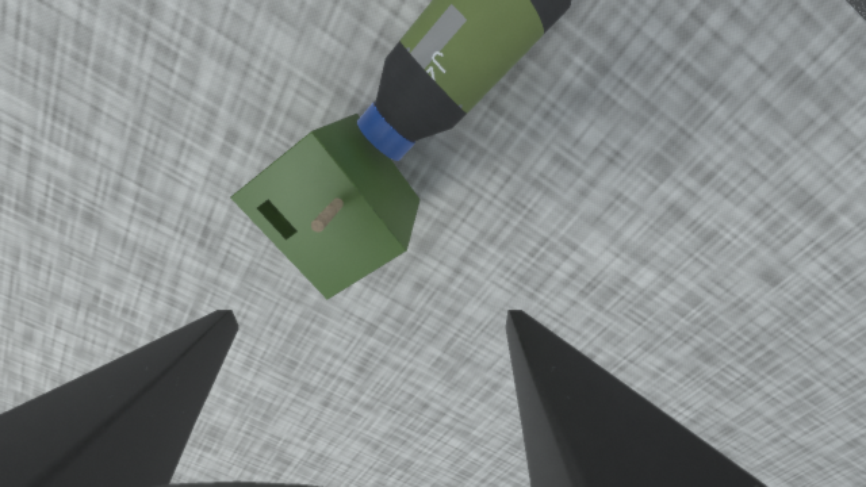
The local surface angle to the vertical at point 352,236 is 90°.
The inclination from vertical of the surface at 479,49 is 74°.
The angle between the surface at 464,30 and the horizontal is 8°.
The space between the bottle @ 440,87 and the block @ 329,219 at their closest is 0.4 centimetres.
